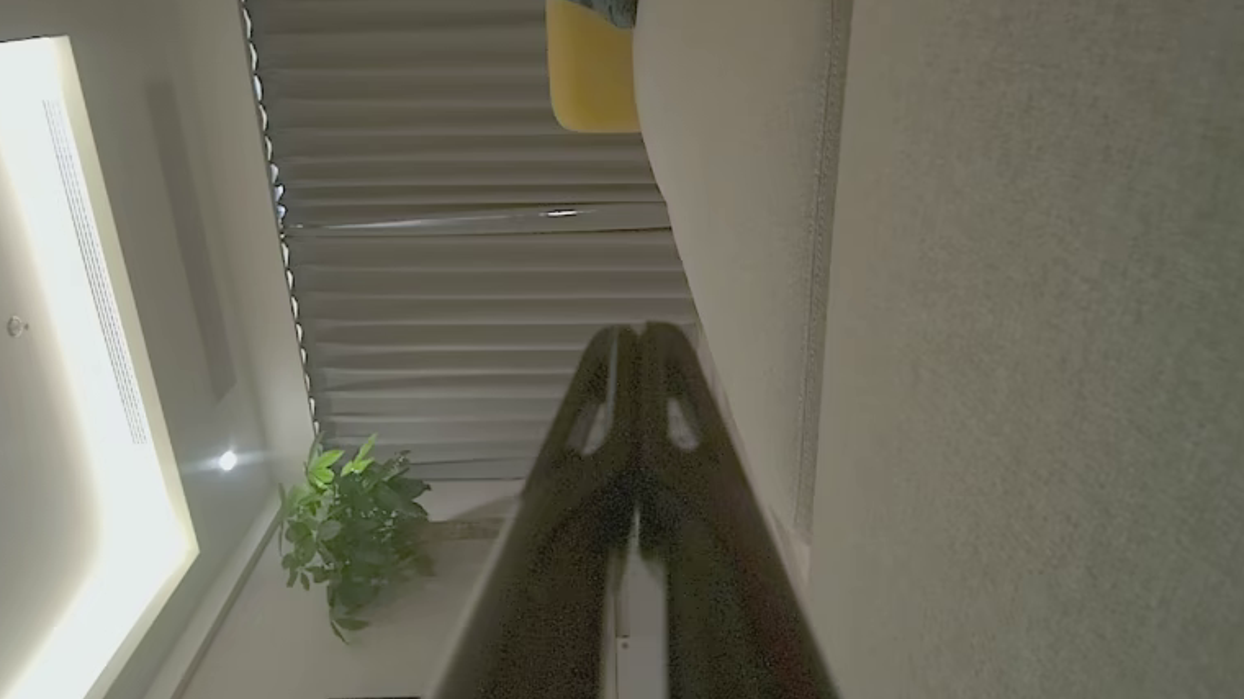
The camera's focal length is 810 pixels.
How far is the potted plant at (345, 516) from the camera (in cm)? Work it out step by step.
Actual span ≈ 71.9 cm
Opposite edges: (306, 468), (402, 584)
Apparent span = √((402 - 306)² + (584 - 468)²) = 151 px
Distance from the camera = focal length × actual span / apparent span = 810 × 71.9 / 151 = 385.7 cm
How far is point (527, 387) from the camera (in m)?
4.259
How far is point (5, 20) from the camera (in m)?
2.565
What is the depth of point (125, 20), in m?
3.151
